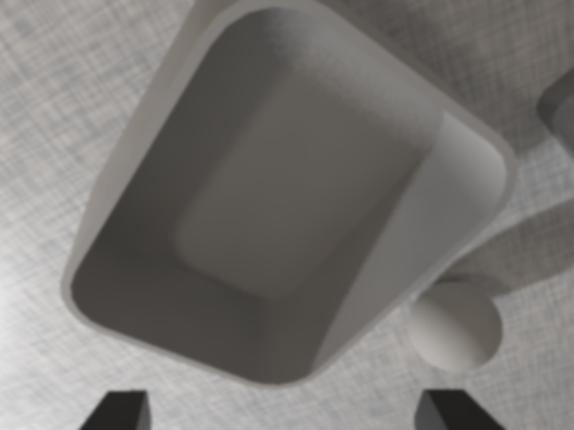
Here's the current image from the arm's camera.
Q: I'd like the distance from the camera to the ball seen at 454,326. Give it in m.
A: Roughly 0.309 meters.
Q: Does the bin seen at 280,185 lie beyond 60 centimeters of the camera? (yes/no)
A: No.
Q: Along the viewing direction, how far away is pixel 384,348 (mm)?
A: Maybe 385 millimeters.
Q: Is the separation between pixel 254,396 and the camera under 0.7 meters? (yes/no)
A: Yes.
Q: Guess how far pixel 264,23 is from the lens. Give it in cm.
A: 23.6 centimeters from the camera.
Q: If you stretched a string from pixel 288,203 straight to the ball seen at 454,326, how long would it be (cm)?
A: roughly 12.4 centimeters
